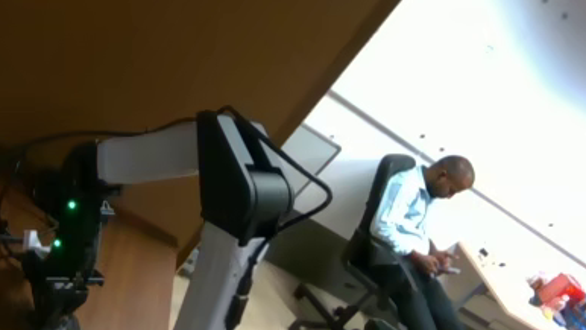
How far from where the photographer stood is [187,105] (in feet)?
3.113

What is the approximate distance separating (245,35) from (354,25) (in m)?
0.199

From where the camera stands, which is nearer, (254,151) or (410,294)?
(254,151)

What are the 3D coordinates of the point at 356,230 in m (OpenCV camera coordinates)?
(0.320, 0.343, 2.649)

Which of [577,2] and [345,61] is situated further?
[577,2]

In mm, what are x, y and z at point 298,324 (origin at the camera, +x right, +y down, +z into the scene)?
(21, 841, 2617)

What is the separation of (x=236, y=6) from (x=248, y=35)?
0.183 ft

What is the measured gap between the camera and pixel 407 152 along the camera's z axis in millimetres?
2681

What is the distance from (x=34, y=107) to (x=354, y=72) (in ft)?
5.858

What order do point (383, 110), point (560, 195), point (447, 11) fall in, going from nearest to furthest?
point (447, 11) → point (383, 110) → point (560, 195)

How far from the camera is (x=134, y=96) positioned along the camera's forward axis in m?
0.930

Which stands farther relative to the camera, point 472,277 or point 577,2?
point 472,277

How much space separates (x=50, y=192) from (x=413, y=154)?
2234 millimetres

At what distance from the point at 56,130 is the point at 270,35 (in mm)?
467

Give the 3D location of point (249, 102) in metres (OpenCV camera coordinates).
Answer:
(-0.087, -0.121, 0.958)

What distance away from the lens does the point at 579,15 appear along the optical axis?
2425 mm

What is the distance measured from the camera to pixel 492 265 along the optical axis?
2.924 meters

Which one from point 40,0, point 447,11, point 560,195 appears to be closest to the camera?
point 40,0

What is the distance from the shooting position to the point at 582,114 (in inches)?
104.30

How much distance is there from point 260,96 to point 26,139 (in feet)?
1.594

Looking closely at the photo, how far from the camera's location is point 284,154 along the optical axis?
1.887 ft

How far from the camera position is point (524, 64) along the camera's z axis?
2.514 m

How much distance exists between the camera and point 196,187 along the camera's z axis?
103.0cm
